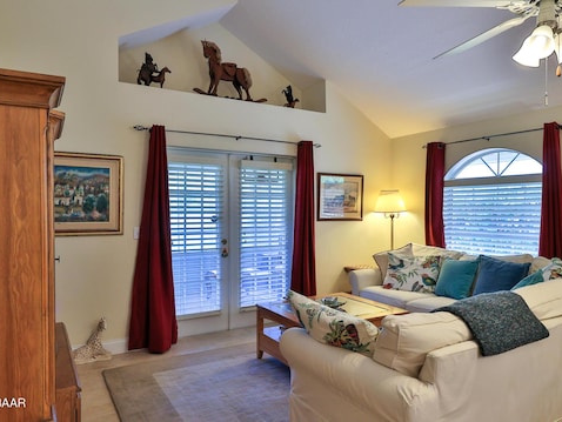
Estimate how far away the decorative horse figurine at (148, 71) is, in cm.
438.3
